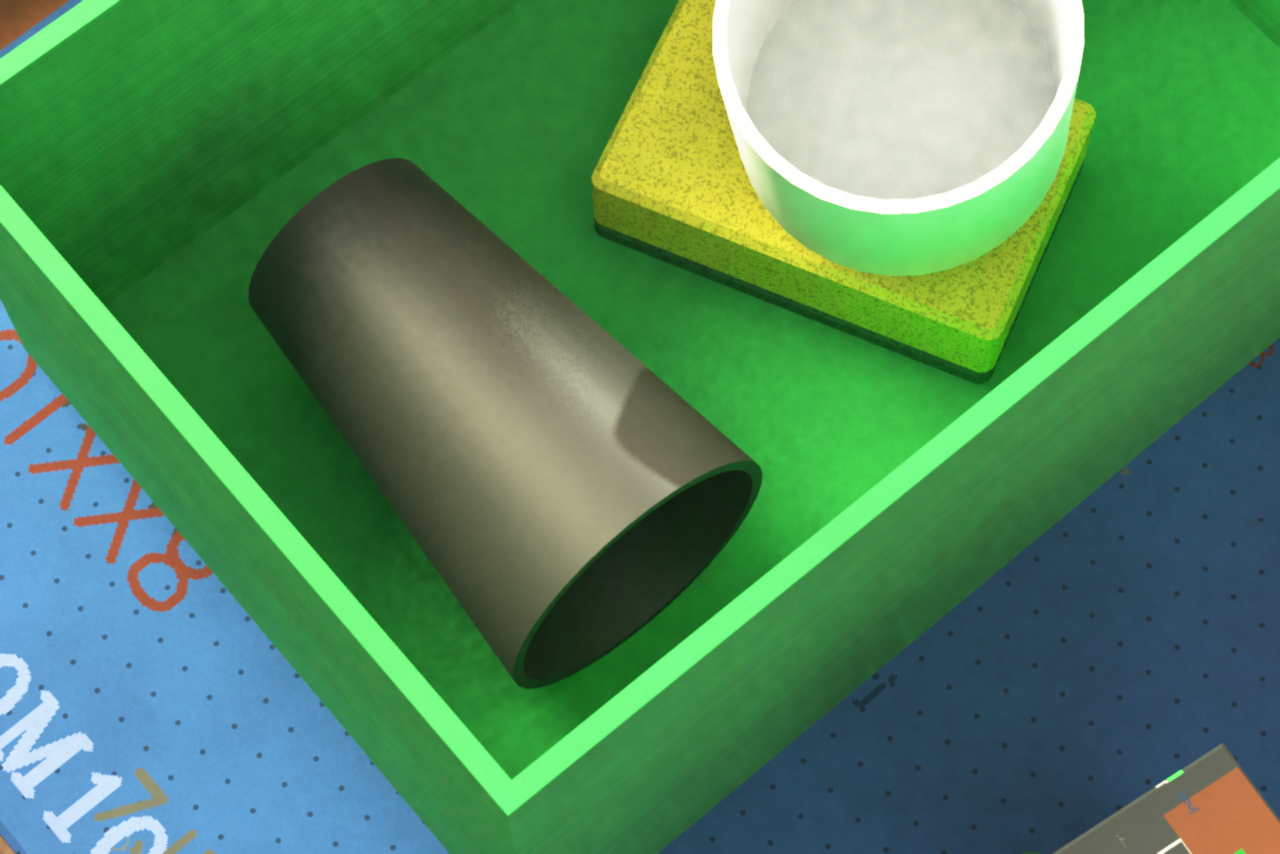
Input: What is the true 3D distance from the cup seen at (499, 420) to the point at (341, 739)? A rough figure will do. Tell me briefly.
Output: ~10 cm
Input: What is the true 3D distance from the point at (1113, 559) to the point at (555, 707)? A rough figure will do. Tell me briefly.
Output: ~14 cm
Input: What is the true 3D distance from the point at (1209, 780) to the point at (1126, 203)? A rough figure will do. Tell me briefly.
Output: ~19 cm
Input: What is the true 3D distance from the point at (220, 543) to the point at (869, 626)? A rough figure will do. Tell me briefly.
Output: ~15 cm
